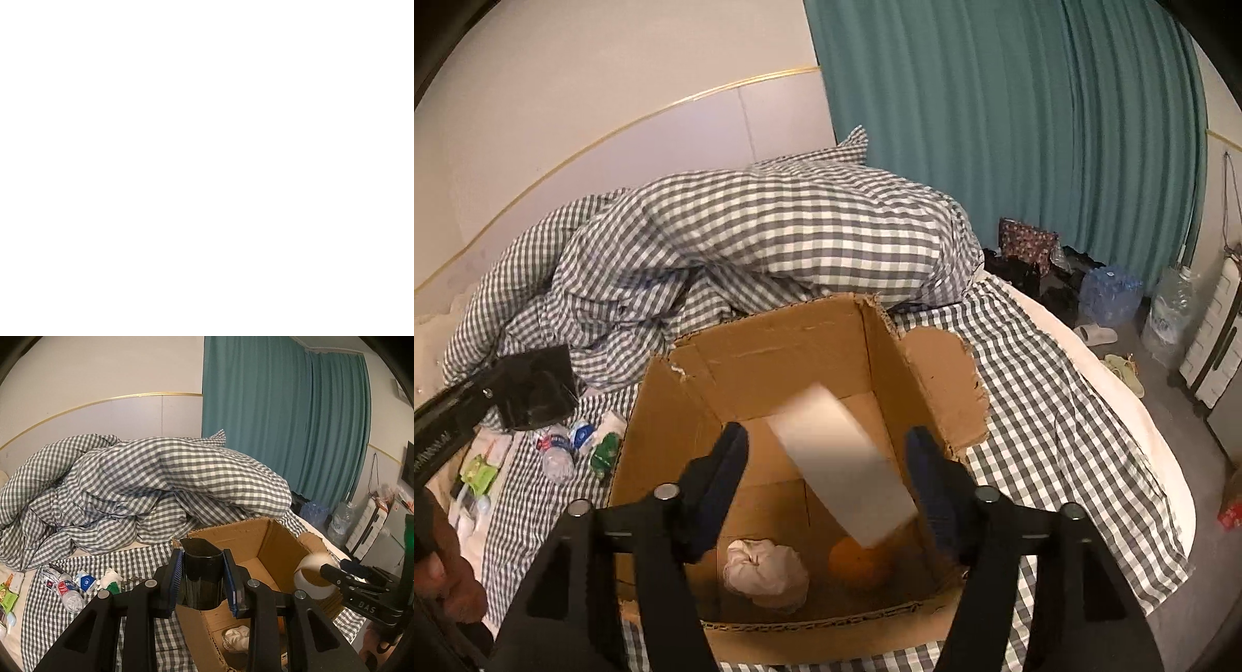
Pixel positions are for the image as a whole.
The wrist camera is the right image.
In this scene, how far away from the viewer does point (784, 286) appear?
1.230ft

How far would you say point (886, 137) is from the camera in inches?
46.86

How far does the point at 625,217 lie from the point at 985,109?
1.69m

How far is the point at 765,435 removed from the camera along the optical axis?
39.0cm

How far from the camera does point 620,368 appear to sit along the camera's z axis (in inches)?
20.63

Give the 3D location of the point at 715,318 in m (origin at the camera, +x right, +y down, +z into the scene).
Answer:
(-0.183, -0.046, 0.495)

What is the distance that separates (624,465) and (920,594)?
0.917 feet

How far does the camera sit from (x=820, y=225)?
0.32 m

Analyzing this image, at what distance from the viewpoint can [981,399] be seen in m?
0.18

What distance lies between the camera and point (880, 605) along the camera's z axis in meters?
0.21

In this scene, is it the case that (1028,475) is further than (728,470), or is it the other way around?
(1028,475)

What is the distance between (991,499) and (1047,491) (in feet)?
0.90

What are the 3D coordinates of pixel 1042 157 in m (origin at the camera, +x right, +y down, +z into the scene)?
(1.289, -1.134, 1.341)

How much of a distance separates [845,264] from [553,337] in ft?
2.08

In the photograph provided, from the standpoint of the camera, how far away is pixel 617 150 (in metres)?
0.92

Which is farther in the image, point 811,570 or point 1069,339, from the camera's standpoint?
point 1069,339

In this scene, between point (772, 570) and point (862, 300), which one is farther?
point (862, 300)
